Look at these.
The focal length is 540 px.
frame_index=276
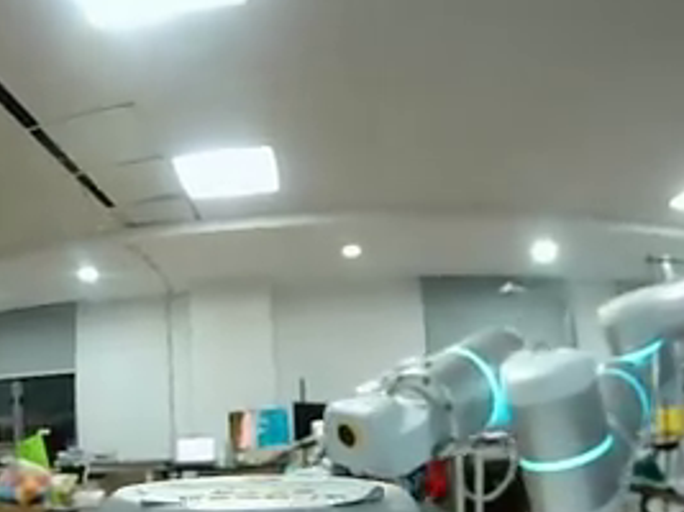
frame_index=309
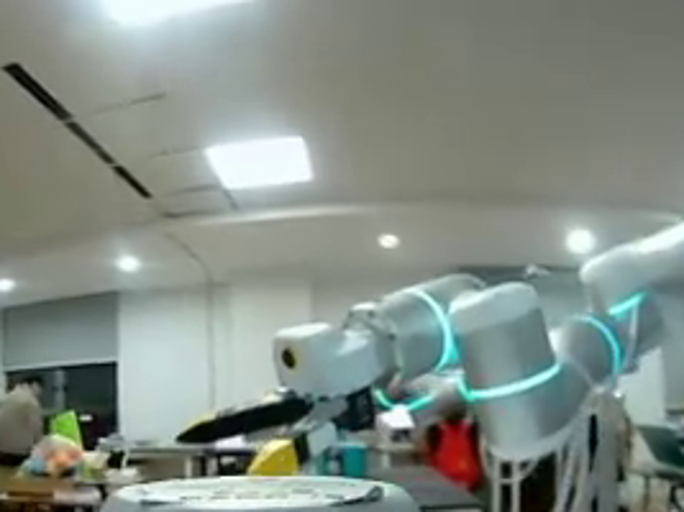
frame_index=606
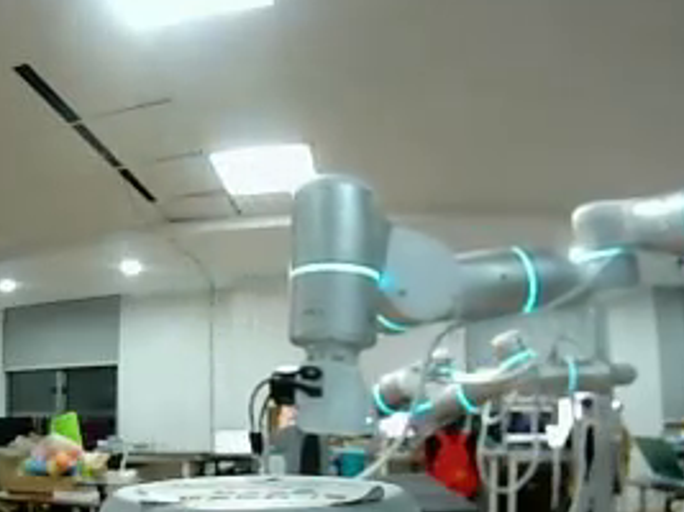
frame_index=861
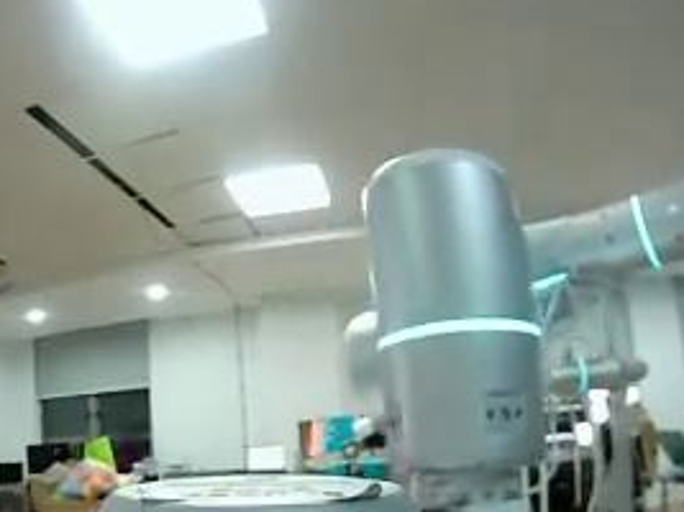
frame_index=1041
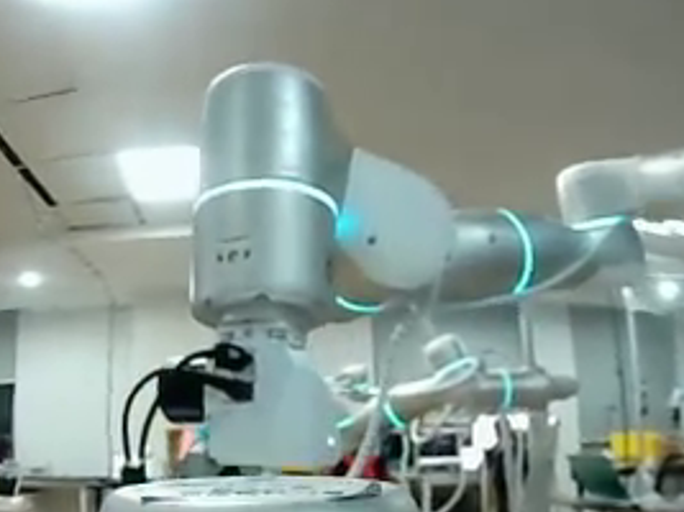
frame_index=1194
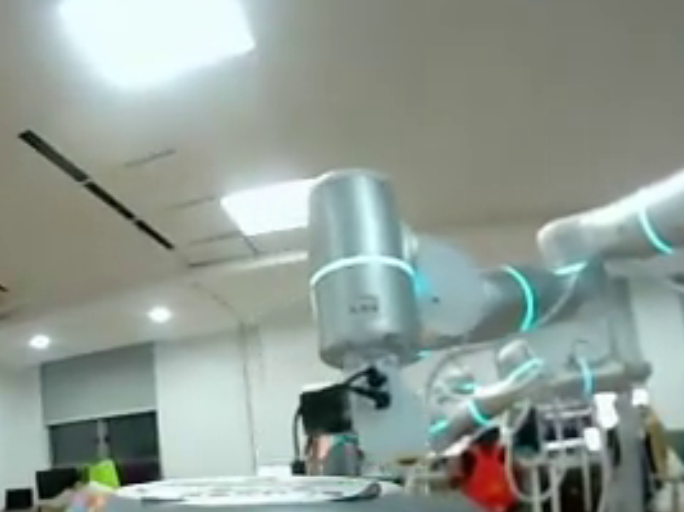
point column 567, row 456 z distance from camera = 4.14 m
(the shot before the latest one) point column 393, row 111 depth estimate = 2.77 m
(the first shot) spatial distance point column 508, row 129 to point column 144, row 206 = 2.39 m
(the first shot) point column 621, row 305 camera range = 0.78 m
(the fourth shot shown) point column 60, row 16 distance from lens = 1.77 m
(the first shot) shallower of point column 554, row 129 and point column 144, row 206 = point column 554, row 129
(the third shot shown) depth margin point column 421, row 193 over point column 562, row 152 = 0.65 m
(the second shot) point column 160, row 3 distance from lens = 1.85 m
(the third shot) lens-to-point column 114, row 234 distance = 4.10 m
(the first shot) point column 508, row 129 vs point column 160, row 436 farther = point column 160, row 436
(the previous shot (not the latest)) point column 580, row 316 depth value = 5.14 m
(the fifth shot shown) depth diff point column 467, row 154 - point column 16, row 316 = -1.27 m
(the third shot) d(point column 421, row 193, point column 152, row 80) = 2.09 m
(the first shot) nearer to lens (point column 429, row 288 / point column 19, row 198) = point column 19, row 198
